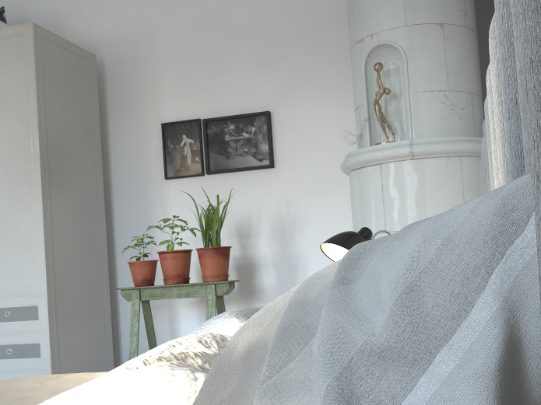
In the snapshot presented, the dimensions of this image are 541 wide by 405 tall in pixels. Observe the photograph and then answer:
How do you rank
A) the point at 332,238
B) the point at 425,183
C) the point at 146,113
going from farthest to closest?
the point at 146,113
the point at 425,183
the point at 332,238

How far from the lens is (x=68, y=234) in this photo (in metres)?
3.79

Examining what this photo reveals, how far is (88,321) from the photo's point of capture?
3.88 metres

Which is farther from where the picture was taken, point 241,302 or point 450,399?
point 241,302

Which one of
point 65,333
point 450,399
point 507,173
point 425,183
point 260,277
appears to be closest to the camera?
point 450,399

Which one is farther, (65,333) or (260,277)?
(260,277)

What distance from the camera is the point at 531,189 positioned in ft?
1.14

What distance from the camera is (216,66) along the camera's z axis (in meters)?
4.17

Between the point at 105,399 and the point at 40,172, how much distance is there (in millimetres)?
3102

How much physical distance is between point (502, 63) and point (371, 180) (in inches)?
104

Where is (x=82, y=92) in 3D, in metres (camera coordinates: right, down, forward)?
(-1.08, -0.63, 4.08)

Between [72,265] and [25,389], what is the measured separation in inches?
95.2

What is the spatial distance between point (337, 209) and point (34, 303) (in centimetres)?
168

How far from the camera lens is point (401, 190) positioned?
3.04 meters

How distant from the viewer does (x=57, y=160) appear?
3.77 m

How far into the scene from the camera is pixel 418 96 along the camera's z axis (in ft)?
10.2

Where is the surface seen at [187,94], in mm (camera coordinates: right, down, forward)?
(-493, -648, 4215)

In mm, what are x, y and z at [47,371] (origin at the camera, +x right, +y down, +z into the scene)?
(-1122, 854, 3513)

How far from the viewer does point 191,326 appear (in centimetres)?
411

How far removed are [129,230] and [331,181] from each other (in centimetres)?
129

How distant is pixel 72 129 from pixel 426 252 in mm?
3766

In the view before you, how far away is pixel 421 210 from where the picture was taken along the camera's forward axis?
2998 millimetres

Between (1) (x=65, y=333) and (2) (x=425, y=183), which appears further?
(1) (x=65, y=333)
